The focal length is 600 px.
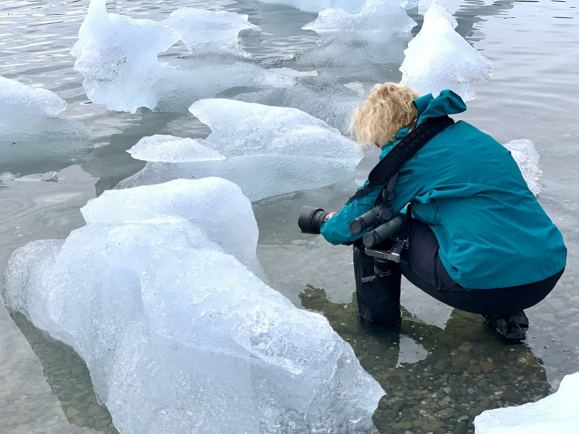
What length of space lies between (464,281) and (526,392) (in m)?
0.53

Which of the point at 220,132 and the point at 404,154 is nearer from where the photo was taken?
the point at 404,154

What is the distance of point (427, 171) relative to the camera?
2.36 meters

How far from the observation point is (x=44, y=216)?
165 inches

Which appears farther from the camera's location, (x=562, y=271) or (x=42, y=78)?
(x=42, y=78)

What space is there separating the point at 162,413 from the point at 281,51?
23.8 feet

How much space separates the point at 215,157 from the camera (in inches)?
162

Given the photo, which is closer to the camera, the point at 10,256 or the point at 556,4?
the point at 10,256

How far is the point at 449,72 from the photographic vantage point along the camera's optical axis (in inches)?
233

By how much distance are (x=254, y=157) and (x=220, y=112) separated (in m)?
0.58

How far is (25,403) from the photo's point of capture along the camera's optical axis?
244cm

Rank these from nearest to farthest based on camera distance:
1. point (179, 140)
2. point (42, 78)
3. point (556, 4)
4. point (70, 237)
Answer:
point (70, 237) < point (179, 140) < point (42, 78) < point (556, 4)

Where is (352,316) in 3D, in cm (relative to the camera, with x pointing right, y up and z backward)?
(31, -49, -295)

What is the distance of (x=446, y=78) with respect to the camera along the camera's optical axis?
589 cm

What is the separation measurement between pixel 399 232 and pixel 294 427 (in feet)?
3.04

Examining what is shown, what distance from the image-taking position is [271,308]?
2.18 m

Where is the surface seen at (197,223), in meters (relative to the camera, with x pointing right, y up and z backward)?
(-0.47, -0.03, -3.05)

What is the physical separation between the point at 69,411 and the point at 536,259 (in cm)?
193

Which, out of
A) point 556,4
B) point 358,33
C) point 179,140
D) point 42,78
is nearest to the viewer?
point 179,140

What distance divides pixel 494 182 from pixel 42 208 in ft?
10.7

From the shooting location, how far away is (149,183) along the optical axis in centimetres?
429

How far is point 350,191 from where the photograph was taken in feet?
14.3

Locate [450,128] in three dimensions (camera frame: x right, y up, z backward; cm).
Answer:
(65, 36, -239)
